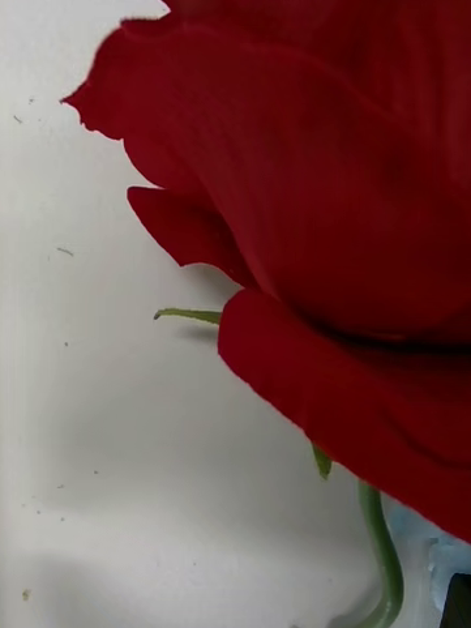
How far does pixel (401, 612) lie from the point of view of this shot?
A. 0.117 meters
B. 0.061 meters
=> A
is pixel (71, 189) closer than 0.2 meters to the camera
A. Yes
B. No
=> A
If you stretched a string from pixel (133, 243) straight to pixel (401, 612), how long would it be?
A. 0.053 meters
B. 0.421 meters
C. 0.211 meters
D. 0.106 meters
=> D
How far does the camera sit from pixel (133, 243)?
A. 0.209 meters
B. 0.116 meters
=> B
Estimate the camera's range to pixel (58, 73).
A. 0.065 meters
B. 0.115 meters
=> B
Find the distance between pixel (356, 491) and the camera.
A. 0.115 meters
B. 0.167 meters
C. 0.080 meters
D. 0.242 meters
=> A
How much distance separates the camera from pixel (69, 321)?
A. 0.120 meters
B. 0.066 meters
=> A
